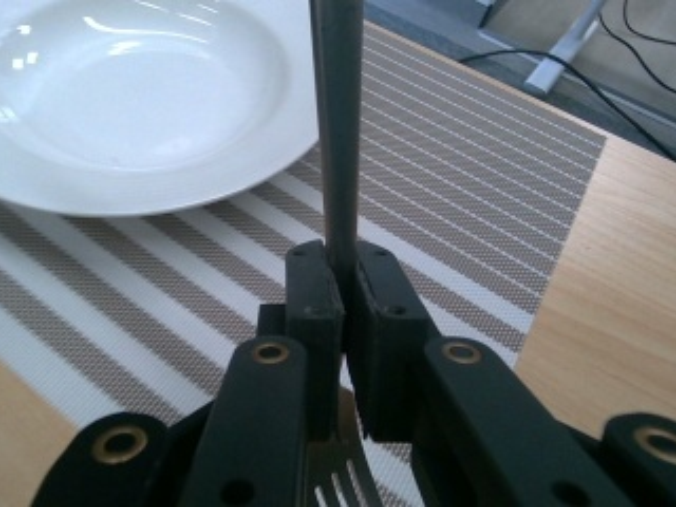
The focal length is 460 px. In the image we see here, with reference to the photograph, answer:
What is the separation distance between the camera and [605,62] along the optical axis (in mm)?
1639

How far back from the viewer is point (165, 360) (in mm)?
178

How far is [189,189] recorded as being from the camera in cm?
18.4

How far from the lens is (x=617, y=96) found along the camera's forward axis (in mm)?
1521

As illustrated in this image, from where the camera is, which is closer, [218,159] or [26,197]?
[26,197]

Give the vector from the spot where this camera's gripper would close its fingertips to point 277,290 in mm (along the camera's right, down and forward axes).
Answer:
(-25, 10, 91)

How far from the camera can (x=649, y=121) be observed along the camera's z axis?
4.755 ft

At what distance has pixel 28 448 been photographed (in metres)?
0.153

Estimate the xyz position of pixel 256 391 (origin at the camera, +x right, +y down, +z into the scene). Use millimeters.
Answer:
(-11, 19, 61)

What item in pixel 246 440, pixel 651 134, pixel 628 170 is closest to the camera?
pixel 246 440

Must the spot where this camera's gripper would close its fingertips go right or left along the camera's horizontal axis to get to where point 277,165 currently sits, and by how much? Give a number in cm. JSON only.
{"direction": "left", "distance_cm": 2.4}

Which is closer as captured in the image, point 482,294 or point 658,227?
point 482,294

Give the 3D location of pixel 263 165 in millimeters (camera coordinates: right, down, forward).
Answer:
(-33, -38, 197)

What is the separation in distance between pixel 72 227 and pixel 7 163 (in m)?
0.038

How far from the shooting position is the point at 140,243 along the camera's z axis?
0.669 feet

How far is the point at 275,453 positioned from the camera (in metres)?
0.052

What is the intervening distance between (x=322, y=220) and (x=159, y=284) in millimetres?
83

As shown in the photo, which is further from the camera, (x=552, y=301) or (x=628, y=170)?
(x=628, y=170)

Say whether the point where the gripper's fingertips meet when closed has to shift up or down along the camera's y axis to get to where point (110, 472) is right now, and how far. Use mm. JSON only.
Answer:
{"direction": "down", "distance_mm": 18}

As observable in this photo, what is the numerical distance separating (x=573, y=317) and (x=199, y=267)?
6.85 inches

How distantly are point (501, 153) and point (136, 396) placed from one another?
0.761 feet

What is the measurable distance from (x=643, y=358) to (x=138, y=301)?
0.224 meters

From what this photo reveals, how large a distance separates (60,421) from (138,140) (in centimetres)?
14.1

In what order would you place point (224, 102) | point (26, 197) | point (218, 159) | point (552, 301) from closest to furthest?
point (26, 197), point (218, 159), point (552, 301), point (224, 102)

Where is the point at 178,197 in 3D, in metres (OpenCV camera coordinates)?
(-0.064, -0.023, 0.180)

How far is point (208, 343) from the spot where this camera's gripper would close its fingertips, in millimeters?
94

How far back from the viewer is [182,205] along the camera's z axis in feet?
0.577
